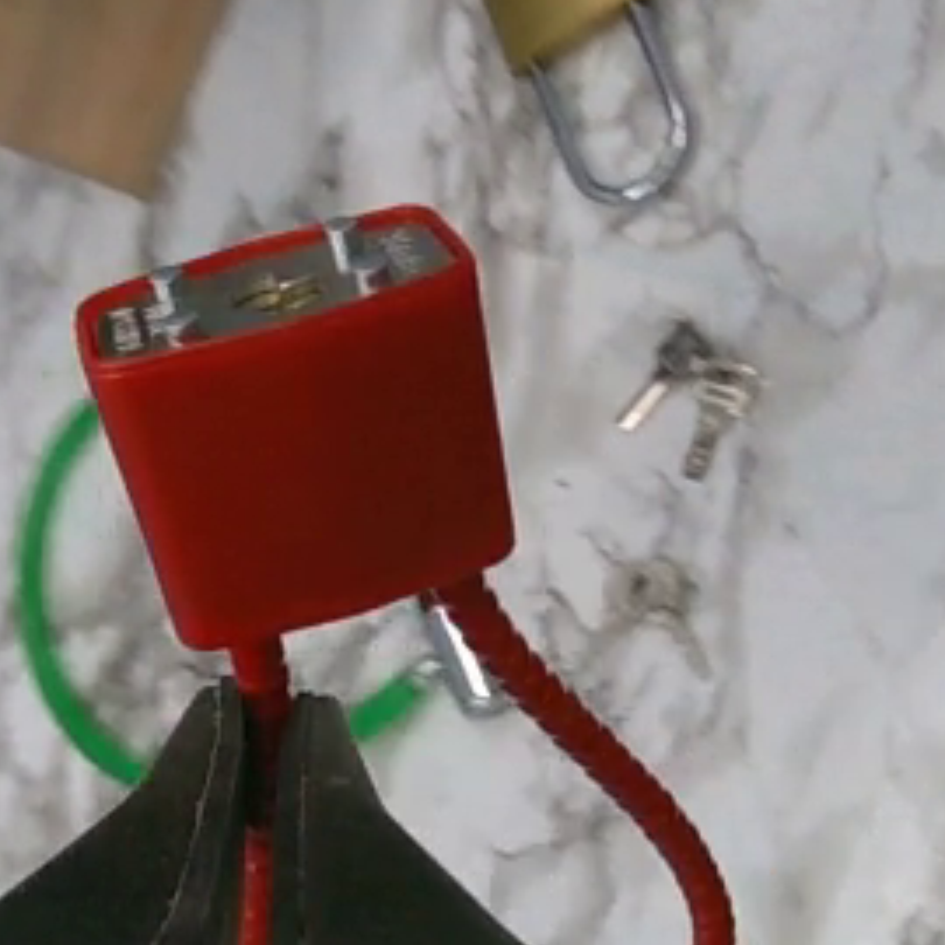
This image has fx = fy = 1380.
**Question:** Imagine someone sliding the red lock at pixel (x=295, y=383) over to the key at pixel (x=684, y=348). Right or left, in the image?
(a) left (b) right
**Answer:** b

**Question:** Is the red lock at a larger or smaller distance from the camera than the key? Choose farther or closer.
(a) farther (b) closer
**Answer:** b

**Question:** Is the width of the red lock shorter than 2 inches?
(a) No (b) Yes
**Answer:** b

